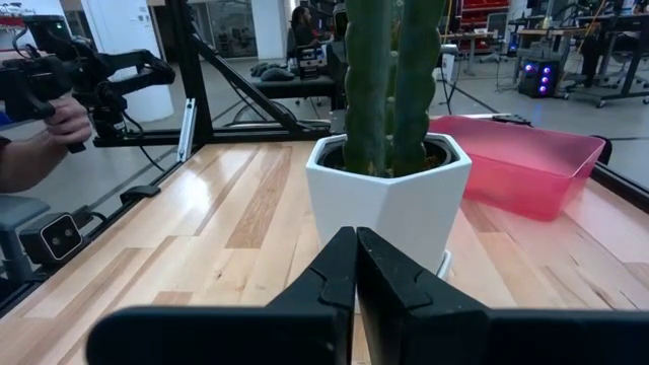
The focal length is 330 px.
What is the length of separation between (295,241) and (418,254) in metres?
0.181

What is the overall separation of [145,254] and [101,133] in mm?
558

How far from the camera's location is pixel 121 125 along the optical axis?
831mm

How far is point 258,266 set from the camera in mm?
374

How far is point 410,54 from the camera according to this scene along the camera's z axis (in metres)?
0.235

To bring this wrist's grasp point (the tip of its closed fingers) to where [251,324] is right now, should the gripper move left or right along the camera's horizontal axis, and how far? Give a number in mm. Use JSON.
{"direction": "left", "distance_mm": 18}

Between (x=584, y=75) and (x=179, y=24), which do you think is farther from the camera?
(x=584, y=75)

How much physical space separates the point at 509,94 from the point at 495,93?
193 mm

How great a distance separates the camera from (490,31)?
4.812m

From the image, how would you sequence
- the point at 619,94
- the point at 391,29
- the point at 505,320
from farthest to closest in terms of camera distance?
the point at 619,94 → the point at 391,29 → the point at 505,320

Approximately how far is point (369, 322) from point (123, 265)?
39.7cm

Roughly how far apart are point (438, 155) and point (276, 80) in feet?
3.315

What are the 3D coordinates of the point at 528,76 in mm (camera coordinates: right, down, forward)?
(2866, -1502, 4581)

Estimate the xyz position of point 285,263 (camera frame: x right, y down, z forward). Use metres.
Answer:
(-0.044, 0.091, 0.377)

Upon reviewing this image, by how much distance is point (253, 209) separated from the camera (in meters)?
0.493

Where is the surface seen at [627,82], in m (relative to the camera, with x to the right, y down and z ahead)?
(3.802, -1.269, 4.107)

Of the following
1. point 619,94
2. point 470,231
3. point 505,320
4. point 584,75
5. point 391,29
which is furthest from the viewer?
point 584,75

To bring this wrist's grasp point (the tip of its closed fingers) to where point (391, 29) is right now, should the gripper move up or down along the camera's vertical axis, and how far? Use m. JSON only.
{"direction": "up", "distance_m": 0.123}

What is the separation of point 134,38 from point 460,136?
5281mm

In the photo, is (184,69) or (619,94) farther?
(619,94)

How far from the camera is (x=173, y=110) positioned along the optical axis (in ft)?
17.035

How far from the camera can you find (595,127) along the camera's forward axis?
3.322 m

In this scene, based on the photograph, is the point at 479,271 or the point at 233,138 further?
the point at 233,138

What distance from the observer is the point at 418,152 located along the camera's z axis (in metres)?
0.273

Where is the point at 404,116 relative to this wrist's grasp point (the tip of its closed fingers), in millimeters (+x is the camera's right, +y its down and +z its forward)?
(51, -70, 144)

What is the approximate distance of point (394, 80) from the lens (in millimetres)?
237

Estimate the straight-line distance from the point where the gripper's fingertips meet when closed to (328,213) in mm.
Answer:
172
